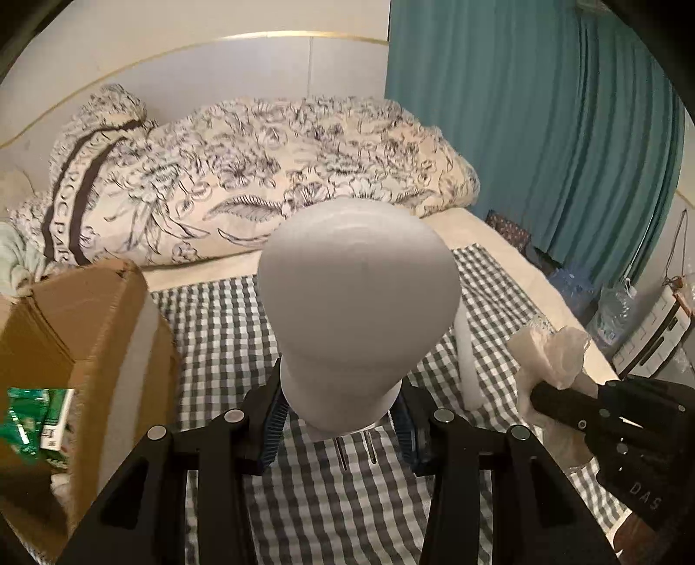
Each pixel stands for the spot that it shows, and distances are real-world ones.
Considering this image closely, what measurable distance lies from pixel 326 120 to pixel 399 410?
2.361 ft

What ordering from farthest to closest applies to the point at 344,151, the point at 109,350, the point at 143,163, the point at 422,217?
the point at 422,217
the point at 344,151
the point at 143,163
the point at 109,350

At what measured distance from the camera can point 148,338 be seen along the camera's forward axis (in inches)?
8.12

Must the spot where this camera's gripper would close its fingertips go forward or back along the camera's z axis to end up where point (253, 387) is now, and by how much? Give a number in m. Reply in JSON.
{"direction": "forward", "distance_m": 0.150}

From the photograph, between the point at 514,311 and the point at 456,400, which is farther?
the point at 514,311

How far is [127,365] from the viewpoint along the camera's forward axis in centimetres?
16.1

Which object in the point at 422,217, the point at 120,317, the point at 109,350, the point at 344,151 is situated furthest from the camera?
the point at 422,217

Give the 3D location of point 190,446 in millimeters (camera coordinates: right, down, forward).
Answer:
(-44, 45, 63)

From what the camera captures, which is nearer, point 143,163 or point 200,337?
point 200,337

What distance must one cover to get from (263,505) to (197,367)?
18.2 cm

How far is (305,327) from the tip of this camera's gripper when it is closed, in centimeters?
8.7

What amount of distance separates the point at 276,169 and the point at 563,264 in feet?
7.623

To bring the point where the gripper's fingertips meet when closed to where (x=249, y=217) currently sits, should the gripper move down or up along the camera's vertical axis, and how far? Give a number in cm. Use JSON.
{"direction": "up", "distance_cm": 17.1}

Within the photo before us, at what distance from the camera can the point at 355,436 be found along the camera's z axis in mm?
242

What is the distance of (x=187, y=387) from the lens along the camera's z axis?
26.8 cm

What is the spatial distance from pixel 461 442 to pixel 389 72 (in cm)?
134.8

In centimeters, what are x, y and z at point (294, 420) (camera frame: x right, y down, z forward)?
(-4.3, 12.6, 25.3)

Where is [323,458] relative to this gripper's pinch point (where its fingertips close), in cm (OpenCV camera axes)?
(-1.3, 11.8, 9.2)

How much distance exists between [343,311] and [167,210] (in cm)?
45.8

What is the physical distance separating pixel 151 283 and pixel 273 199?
0.882 feet

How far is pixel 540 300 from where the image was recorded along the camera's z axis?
0.384 meters

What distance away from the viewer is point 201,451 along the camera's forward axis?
0.193 ft

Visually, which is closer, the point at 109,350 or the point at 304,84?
the point at 109,350

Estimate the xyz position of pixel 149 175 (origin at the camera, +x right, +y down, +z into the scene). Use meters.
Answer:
(-0.334, -0.218, 0.354)

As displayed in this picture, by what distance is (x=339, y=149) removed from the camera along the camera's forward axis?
0.530 metres

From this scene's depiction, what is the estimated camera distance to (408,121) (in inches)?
24.00

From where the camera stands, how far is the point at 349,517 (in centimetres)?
17.9
